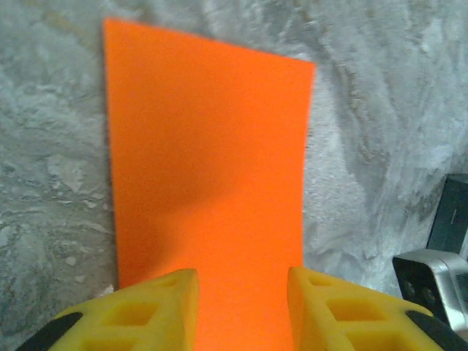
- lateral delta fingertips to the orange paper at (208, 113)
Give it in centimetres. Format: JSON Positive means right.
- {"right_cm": -1.2}
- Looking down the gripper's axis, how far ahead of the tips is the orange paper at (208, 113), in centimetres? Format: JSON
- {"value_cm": 3.0}
